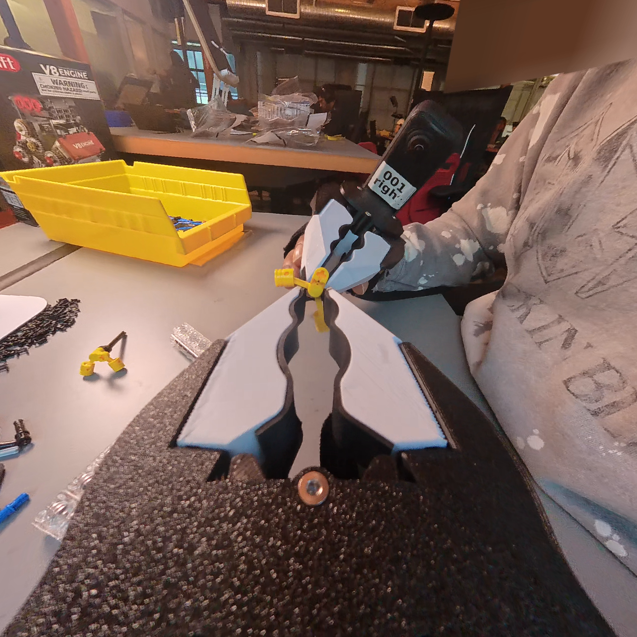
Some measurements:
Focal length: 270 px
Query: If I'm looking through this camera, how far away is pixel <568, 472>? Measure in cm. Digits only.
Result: 16.7
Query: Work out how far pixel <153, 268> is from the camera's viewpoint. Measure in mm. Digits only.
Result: 403
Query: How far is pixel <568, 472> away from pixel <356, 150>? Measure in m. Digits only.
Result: 0.830
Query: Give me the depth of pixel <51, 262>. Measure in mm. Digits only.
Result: 397
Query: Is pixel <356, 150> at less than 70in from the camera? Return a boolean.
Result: true
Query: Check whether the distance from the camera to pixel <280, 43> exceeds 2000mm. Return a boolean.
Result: true
